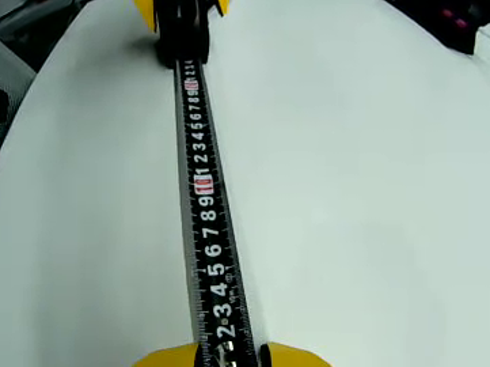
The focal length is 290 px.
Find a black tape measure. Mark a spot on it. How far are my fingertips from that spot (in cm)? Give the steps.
Where the fingertips would meet: at (241, 334), depth ≈ 12.5 cm
Black tape measure: at (216, 280), depth ≈ 13.8 cm
Forward = object depth - fingertip depth = 13.8 - 12.5 = 1.3 cm
Right of the fingertips ≈ -1.2 cm
Down from the fingertips ≈ -2.3 cm
Distance = sqrt(forward^2 + right^2 + down^2) = sqrt(1.3^2 + (-1.2)^2 + (-2.3)^2) = 2.9 cm
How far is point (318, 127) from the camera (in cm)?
19.5
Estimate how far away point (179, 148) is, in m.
0.19
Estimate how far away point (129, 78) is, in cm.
23.8
